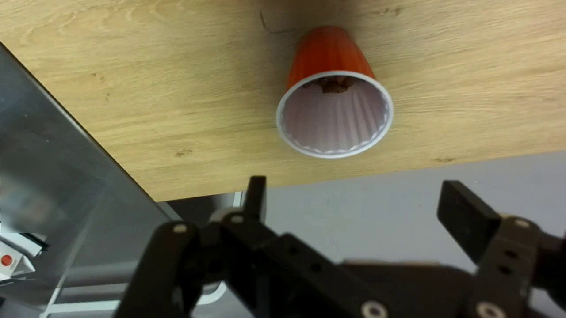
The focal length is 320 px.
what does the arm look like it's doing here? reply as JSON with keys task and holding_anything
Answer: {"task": "probably reaching to pick up the cup", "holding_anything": false}
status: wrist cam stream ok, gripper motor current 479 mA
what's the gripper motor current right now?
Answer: 479 mA
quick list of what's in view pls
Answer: red and white cup, wooden surface, black gripper fingers, shiny grey panel
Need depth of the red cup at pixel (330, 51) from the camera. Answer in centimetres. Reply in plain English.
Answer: Estimated at 26.9 centimeters.
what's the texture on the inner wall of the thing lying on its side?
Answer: vertical ridges
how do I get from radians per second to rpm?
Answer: Multiply the rad/s value by 60 and divide by 2π, which is about 9.55 rpm per rad/s.
